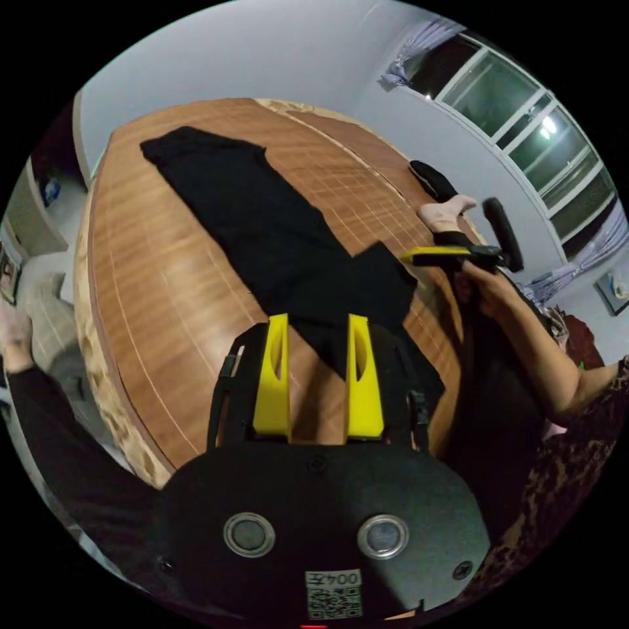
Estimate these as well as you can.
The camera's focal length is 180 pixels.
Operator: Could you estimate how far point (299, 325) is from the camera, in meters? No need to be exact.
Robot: 0.21m.
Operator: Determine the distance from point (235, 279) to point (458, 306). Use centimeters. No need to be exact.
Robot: 51cm.
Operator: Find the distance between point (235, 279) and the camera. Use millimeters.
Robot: 214mm.
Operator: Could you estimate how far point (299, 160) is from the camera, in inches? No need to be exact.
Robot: 14in.
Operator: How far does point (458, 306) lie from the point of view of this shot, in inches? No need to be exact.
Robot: 16in.
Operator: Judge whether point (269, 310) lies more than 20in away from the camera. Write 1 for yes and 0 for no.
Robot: 0
